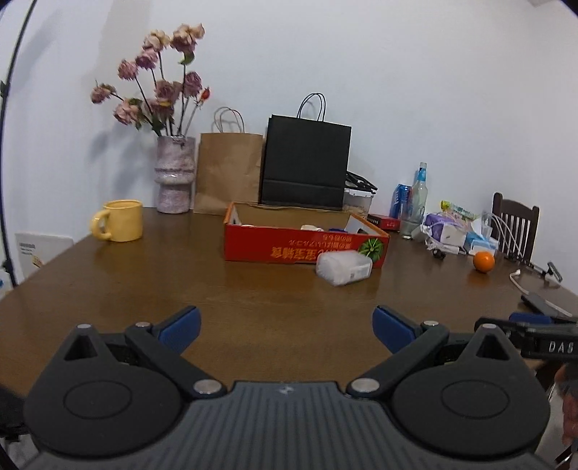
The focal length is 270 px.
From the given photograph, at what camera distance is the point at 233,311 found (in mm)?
339

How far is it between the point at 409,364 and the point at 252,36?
3.293ft

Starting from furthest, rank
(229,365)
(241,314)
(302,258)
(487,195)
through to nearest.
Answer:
(487,195) > (302,258) > (241,314) > (229,365)

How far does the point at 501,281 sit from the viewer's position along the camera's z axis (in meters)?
0.538

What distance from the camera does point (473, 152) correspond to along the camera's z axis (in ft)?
3.093

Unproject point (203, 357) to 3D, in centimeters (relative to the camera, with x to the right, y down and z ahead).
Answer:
(-8.7, 11.8, 24.9)

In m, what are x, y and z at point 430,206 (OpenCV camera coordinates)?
(0.587, -0.144, 0.999)

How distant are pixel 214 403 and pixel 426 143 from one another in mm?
1110

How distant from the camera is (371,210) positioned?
977mm

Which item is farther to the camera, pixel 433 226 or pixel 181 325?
pixel 433 226

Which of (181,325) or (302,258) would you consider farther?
(302,258)

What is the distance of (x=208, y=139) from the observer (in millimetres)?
794

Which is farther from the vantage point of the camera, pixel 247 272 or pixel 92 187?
pixel 92 187

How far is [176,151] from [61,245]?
70.4 centimetres

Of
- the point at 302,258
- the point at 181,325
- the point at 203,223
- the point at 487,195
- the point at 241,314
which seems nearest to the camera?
the point at 181,325

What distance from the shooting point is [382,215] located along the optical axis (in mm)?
950

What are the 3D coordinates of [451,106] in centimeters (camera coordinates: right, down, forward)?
(68.3, -56.5, 87.1)

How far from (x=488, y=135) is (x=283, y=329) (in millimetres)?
1265

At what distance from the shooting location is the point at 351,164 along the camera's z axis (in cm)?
91.3

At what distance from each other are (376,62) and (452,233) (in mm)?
666

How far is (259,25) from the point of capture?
28.03 inches

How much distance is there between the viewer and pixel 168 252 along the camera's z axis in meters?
0.490

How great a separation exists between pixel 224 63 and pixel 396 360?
96.0cm
